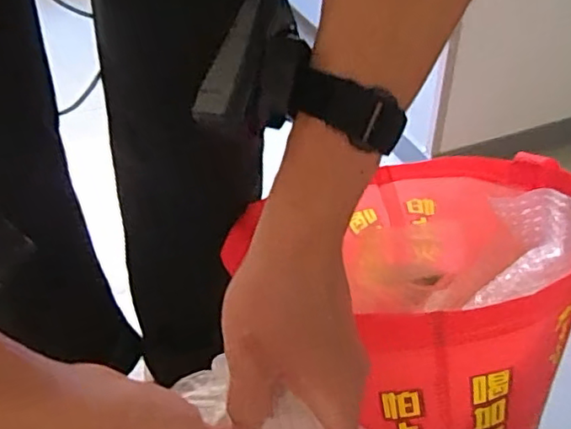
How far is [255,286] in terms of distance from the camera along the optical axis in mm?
275

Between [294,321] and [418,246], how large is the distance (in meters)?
0.375

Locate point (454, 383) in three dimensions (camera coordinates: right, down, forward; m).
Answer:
(0.125, 0.124, 0.401)

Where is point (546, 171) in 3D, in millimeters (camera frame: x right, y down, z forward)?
(220, -36, 466)

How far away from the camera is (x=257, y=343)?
27.3 centimetres

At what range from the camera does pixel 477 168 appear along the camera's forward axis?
0.506 meters

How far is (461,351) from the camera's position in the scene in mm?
381

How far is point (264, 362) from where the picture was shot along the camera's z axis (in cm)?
27.3

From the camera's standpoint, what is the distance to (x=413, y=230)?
2.017 ft

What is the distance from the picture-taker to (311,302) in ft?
0.894

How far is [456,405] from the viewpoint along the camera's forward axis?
417 mm

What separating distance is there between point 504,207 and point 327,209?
0.244 metres

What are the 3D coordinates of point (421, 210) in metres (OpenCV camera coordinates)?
(0.141, -0.003, 0.582)

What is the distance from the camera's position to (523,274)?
0.414 meters

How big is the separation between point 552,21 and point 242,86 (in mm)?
1085
